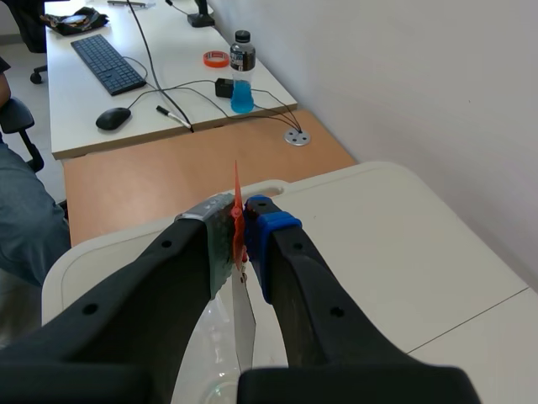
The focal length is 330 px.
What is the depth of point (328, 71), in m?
0.892
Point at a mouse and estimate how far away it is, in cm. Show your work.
Location: (111, 119)
Opposite edges: (99, 127), (127, 108)
Span in pixels = √((127 − 99)² + (127 − 108)²) = 34 px
Physical span ≈ 9.7 cm
Distance from the camera = focal length × physical span ÷ span in pixels = 330 × 9.7 ÷ 34 = 94.1 cm
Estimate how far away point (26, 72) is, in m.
2.268
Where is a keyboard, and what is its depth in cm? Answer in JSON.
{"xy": [113, 71], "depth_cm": 107.0}
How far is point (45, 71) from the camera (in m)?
2.289
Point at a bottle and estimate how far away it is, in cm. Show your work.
Location: (241, 50)
Opposite edges: (242, 30), (242, 113)
Span in pixels = 113 − 30 = 83 px
Physical span ≈ 23.0 cm
Distance from the camera = focal length × physical span ÷ span in pixels = 330 × 23.0 ÷ 83 = 91.4 cm
